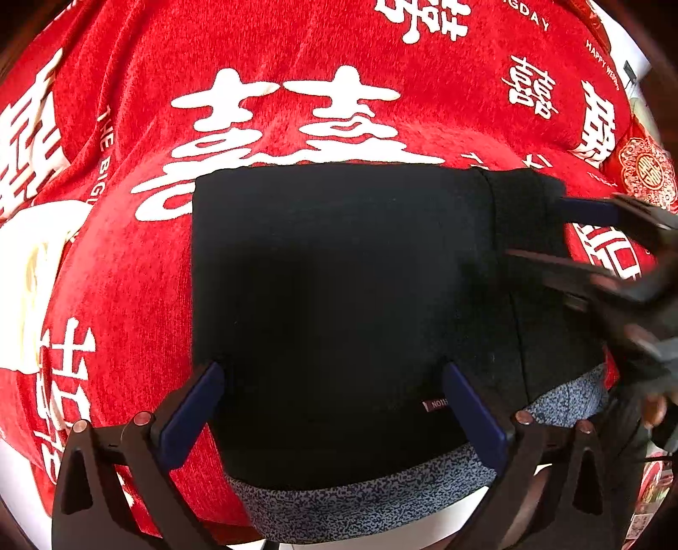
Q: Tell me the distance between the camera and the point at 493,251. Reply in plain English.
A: From the lens, the point at 493,251 is about 13.5 cm away.
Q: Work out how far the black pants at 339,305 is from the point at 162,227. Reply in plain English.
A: The vector from the black pants at 339,305 to the point at 162,227 has a length of 19.2 cm.
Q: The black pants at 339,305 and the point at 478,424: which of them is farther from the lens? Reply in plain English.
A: Of the black pants at 339,305 and the point at 478,424, the camera is farther from the black pants at 339,305.
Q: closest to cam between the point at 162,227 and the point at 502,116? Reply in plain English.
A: Weighing the point at 162,227 against the point at 502,116 for camera distance, the nearer is the point at 162,227.
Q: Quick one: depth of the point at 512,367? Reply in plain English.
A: The range from the camera to the point at 512,367 is 12.5 cm.
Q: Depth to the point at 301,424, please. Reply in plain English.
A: The camera is separated from the point at 301,424 by 10.2 cm.
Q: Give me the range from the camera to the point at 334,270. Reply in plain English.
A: The point at 334,270 has a depth from the camera of 12.2 cm.
